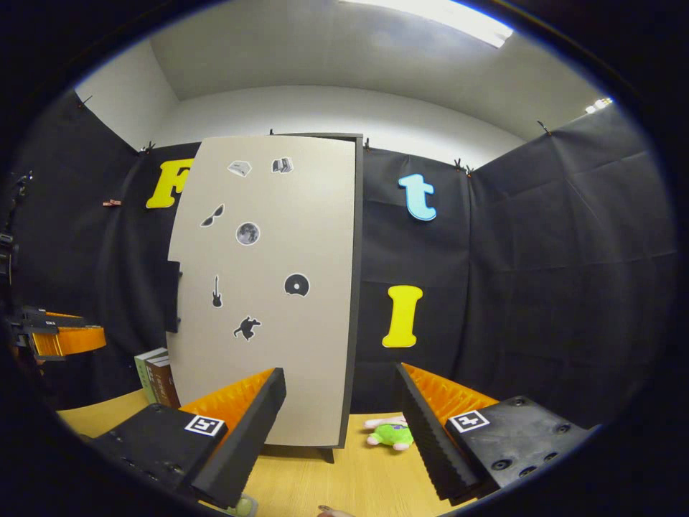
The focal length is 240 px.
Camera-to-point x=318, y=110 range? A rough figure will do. 113 centimetres
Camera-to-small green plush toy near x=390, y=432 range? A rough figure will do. 48 centimetres
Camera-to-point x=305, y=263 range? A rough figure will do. 42 centimetres
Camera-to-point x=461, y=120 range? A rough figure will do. 129 centimetres
